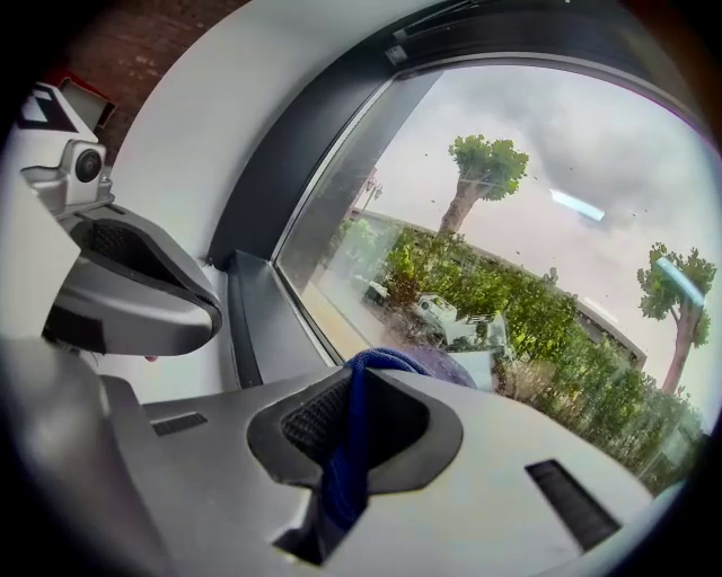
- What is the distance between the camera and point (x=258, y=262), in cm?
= 30.1
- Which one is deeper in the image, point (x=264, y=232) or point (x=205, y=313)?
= point (x=264, y=232)
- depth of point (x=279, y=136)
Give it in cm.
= 22.5
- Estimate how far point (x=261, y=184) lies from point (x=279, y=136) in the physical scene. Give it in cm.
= 9.3
